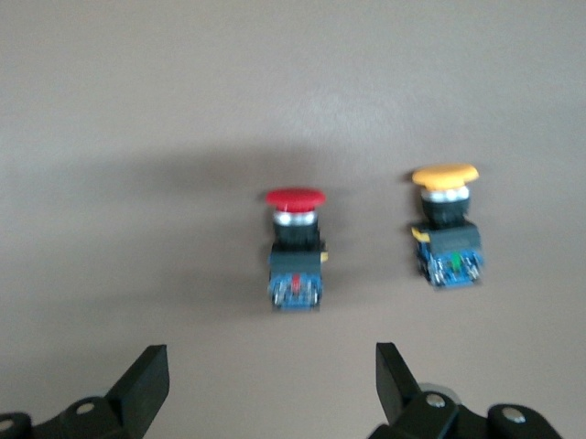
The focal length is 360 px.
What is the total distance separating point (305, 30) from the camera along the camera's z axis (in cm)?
22.4

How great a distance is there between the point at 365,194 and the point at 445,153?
0.061m

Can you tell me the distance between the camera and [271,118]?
235 mm

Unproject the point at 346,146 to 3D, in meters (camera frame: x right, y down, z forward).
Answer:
(0.035, -0.050, 0.240)

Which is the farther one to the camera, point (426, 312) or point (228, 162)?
point (426, 312)

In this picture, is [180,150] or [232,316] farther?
[232,316]

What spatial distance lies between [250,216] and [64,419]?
0.165 meters

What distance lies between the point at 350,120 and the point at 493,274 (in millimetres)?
155

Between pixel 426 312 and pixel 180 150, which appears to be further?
pixel 426 312

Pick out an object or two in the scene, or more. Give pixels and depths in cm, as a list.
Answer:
- red button (296, 248): 23.0 cm

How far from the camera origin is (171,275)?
25.8 cm

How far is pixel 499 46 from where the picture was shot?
0.227 m

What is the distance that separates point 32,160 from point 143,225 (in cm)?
8.5

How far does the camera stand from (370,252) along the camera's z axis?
256 millimetres

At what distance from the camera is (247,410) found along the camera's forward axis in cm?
28.2

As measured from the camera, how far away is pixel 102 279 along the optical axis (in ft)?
0.845

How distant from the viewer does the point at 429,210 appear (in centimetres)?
22.7

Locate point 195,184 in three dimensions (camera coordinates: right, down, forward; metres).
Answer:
(-0.069, -0.025, 0.244)
